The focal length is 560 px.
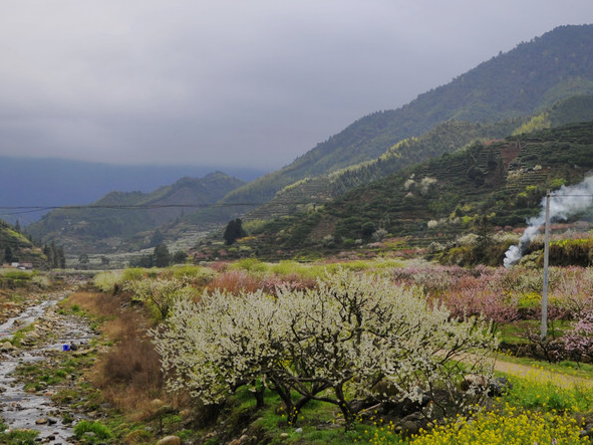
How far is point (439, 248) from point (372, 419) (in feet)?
157

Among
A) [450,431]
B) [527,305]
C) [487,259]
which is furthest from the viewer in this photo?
[487,259]

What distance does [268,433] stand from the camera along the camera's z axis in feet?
45.8

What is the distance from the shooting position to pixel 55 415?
69.0ft

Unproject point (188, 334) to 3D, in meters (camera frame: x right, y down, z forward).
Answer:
(-3.20, 3.35, 17.29)

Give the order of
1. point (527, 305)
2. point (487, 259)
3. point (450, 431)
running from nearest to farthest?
point (450, 431)
point (527, 305)
point (487, 259)

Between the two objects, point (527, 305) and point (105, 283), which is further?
point (105, 283)

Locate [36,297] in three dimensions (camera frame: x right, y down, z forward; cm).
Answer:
(-3105, 905, 7035)

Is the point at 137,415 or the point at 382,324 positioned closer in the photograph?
the point at 382,324

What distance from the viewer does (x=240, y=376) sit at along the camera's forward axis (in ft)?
46.6

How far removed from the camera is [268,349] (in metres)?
13.7

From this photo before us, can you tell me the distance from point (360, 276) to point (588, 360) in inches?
415

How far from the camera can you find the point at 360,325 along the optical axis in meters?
12.9

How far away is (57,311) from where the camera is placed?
5551 centimetres

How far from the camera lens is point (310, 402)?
51.8ft

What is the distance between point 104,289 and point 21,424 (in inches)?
1786

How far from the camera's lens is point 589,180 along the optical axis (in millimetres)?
73562

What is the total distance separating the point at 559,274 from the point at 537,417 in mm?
23767

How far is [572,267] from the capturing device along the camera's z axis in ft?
113

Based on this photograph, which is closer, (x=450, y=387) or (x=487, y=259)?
(x=450, y=387)

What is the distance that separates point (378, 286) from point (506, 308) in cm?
1468

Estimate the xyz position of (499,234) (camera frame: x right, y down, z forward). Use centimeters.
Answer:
(2002, 122, 5393)

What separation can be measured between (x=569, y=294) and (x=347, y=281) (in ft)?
48.2
